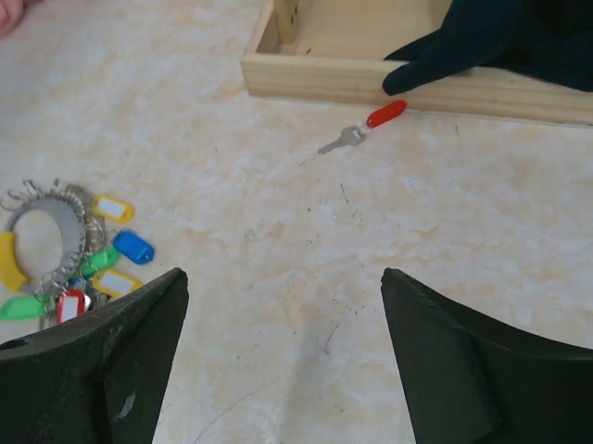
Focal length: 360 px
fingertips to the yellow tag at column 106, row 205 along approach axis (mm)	182
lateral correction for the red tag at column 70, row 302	left
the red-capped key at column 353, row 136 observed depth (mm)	389
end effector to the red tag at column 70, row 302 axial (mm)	72
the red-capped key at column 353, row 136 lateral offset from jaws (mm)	right: 66
